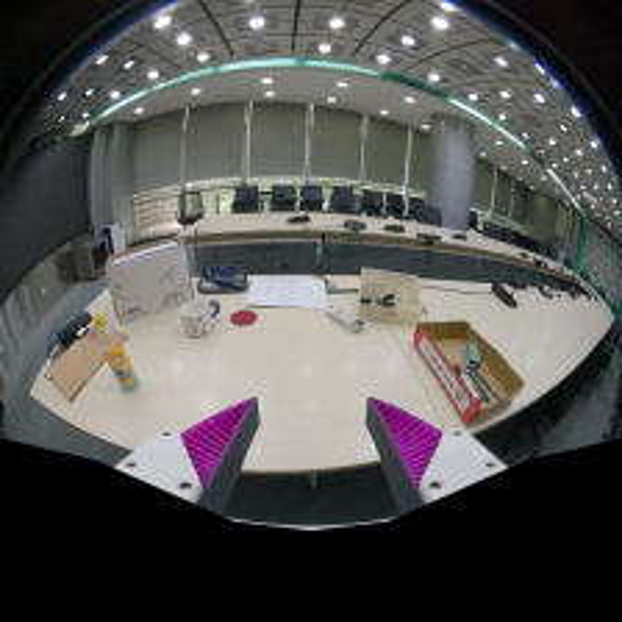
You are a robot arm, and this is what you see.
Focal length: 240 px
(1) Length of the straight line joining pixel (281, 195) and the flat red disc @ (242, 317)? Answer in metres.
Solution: approx. 4.235 meters
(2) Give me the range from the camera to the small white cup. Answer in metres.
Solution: approx. 0.649 meters
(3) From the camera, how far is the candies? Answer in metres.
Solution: not visible
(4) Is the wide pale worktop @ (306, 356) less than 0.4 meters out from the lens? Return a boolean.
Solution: false
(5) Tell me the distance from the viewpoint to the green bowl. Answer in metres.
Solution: green bowl not found
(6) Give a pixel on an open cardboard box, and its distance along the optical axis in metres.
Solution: (465, 367), 0.593 meters
